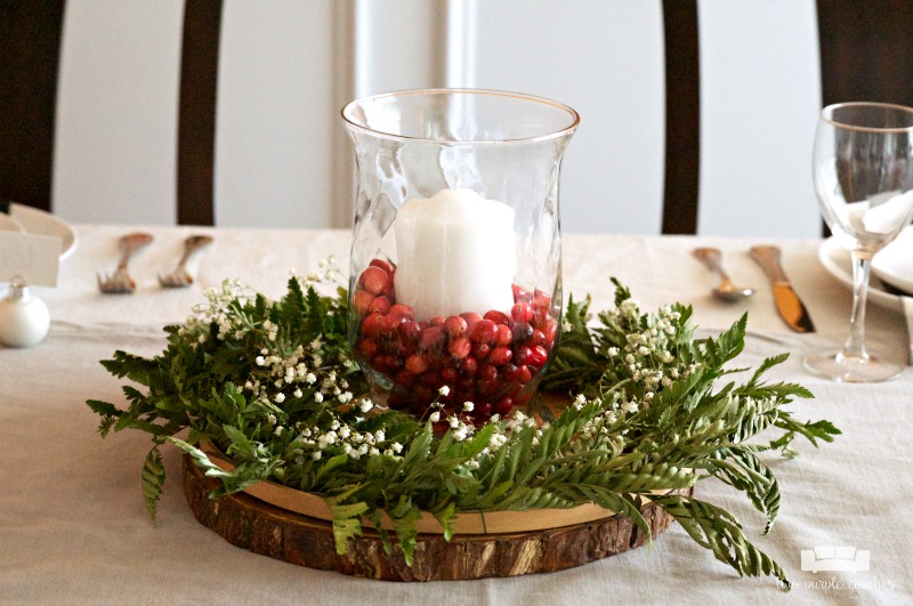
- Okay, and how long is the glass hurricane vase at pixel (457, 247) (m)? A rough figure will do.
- 0.21 m
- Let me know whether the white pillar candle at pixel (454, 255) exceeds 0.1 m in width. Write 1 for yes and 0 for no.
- 0
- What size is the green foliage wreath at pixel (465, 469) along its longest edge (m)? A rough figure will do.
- 0.45 m
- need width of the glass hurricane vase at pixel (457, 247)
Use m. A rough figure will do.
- 0.13 m
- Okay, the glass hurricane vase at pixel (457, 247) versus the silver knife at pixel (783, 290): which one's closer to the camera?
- The glass hurricane vase
